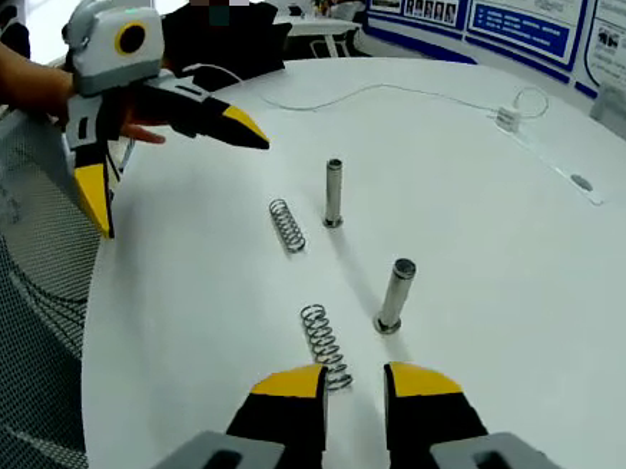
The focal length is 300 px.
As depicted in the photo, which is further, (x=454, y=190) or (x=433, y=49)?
(x=433, y=49)

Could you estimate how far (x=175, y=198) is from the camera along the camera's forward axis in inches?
11.19

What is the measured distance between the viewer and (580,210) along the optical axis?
26.0 cm

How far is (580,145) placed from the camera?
40.8 cm

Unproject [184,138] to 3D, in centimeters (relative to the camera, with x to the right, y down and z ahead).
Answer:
(-18.6, -13.2, 38.6)

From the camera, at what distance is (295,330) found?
182mm

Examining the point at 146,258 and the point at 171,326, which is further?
the point at 146,258

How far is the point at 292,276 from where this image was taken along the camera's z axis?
213 millimetres

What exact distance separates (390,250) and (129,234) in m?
0.235

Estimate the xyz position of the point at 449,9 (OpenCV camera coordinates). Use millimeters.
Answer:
(1277, -2278, 2184)

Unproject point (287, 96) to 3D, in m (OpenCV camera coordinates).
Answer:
(-0.051, -0.239, 0.490)

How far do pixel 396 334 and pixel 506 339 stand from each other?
7.8cm

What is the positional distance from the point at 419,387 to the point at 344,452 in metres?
0.082

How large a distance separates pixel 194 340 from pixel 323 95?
1.494 feet

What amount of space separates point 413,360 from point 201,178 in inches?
10.51

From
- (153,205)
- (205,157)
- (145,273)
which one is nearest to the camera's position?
(145,273)

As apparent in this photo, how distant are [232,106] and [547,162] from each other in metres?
0.429

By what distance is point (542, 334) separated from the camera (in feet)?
0.527

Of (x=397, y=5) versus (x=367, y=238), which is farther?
(x=397, y=5)

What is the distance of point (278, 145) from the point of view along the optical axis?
0.355 meters

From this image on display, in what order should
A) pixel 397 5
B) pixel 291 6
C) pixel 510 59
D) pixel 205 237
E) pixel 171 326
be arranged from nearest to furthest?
pixel 171 326 → pixel 205 237 → pixel 510 59 → pixel 291 6 → pixel 397 5

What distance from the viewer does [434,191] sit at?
11.17 inches

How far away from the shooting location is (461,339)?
0.169 m
